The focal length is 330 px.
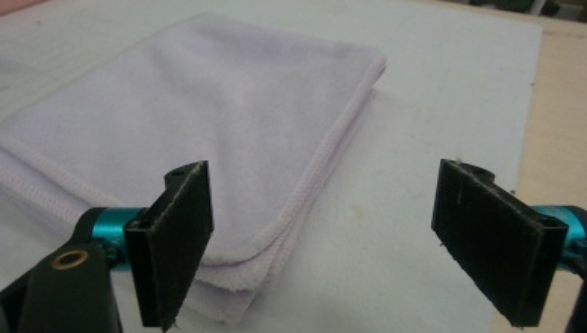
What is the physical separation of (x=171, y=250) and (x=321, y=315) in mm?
92

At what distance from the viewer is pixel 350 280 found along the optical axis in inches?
5.99

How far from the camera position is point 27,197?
0.481ft

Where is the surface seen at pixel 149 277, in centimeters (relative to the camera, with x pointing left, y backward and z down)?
(2.9, -6.5, 2.2)

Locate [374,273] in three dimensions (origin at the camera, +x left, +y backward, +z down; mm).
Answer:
(-38, -155, 50)

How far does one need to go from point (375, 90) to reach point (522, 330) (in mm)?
180

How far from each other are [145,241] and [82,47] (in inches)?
13.63

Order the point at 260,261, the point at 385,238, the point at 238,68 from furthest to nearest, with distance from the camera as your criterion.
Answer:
the point at 238,68 > the point at 385,238 > the point at 260,261

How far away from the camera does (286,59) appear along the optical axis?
0.732 feet

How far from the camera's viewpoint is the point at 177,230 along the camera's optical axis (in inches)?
2.96

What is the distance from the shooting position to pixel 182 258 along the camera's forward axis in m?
0.077

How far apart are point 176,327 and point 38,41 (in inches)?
13.93

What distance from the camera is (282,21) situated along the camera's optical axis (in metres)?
0.354

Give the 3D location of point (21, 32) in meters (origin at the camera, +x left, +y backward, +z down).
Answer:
(0.297, -0.354, -0.147)

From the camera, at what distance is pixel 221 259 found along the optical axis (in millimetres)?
122

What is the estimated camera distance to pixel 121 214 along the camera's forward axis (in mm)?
76

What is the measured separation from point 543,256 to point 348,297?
96 mm

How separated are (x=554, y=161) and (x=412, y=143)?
0.284ft

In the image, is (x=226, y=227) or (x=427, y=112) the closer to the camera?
(x=226, y=227)

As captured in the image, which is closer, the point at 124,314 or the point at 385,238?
the point at 124,314

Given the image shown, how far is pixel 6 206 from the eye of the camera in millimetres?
187

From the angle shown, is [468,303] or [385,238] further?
[385,238]

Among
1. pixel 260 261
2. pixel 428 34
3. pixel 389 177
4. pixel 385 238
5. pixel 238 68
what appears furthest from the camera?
pixel 428 34
